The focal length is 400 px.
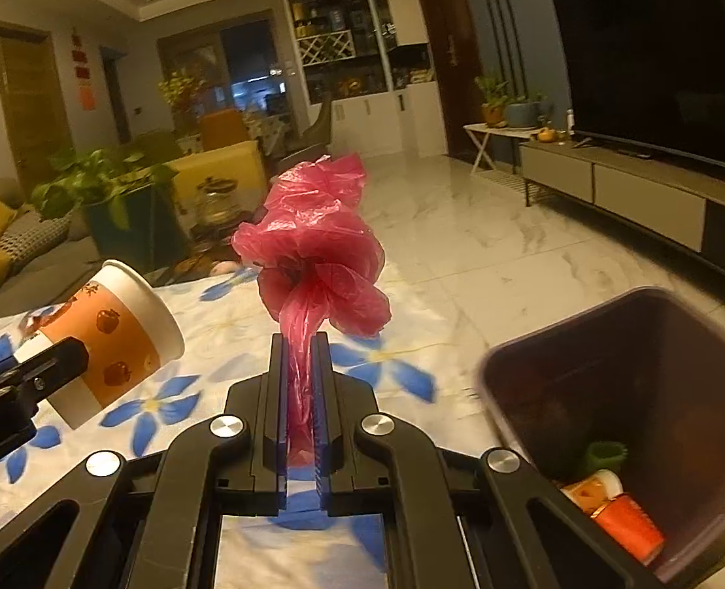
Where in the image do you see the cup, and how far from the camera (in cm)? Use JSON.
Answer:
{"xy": [111, 338], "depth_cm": 16.7}

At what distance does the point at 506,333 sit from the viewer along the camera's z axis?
122.4 centimetres

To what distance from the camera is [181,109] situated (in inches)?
125.99

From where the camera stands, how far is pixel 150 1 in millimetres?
3380

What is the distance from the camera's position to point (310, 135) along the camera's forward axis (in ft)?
11.475

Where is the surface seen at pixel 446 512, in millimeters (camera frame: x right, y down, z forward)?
(15, 36, 59)

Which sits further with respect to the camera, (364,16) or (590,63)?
(364,16)

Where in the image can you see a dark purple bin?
[647,410]

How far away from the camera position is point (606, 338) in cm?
32.9

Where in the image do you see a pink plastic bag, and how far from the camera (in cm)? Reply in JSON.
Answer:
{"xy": [314, 248], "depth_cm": 13.6}

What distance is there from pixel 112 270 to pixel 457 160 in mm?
3931

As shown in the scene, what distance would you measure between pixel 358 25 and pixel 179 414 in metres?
5.095

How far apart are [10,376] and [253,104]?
5.102 meters

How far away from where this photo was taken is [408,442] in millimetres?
76

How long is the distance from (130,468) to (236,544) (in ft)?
0.516

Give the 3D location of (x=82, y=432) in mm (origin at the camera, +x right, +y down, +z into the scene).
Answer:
(-238, 131, 278)

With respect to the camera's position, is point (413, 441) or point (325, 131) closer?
point (413, 441)

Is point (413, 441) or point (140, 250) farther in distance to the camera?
point (140, 250)

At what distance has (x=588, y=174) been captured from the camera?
1.560 m

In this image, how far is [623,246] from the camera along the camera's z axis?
154.5 centimetres
